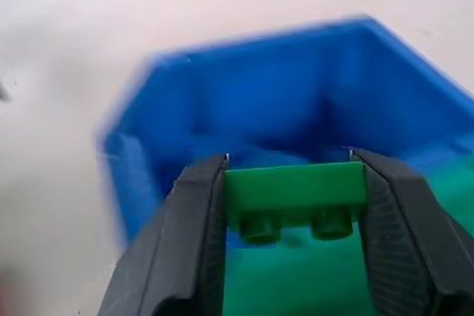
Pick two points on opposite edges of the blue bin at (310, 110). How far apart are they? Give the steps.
True size ~ 17.8 cm
Edges: (107, 156), (447, 80)
Apparent size = sqrt((447 - 107)**2 + (156 - 80)**2) = 348 px
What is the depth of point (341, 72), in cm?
25.4
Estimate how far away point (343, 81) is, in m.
0.258
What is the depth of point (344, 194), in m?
0.087
